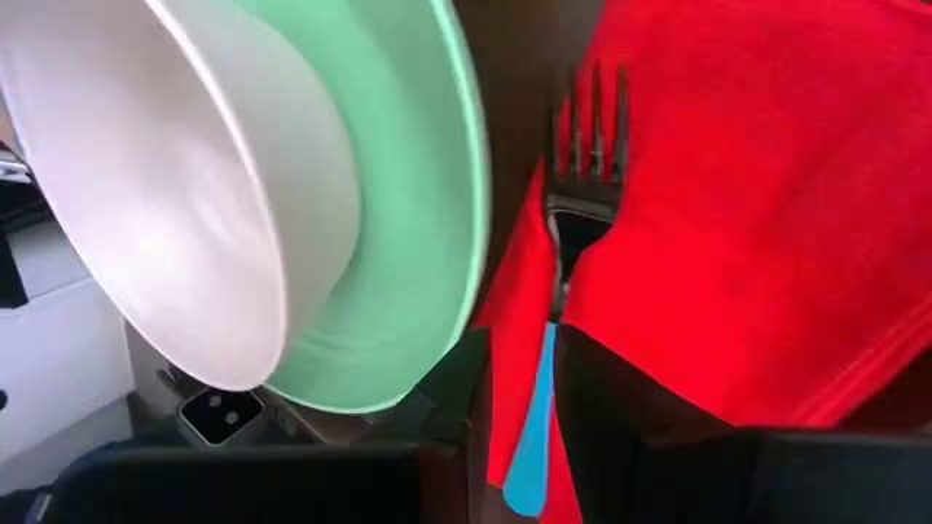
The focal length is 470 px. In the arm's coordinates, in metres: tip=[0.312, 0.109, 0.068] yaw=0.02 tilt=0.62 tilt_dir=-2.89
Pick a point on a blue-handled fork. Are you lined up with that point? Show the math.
Blue-handled fork: at (580, 219)
Where the gripper would land if lowered straight down: (621, 242)
Offset right in the image ≈ -0.015 m
Offset up in the image ≈ 0.005 m
Image right, in the arm's axes = (cos(yaw), sin(yaw)) = (cos(0.02), sin(0.02)) = (1.000, 0.020)
Image up, in the arm's axes = (-sin(yaw), cos(yaw)) = (-0.020, 1.000)
Move = offset right × image right + offset up × image up = -0.015 × (1.000, 0.020) + 0.005 × (-0.020, 1.000) = (-0.015, 0.005) m
Target = tip + move = (0.312, 0.109) + (-0.015, 0.005) = (0.297, 0.114) m
Length of the move = √((-0.015)² + 0.005²) = 0.016 m
Lined up (within 0.02 m)? 0.016 < 0.02, so yes
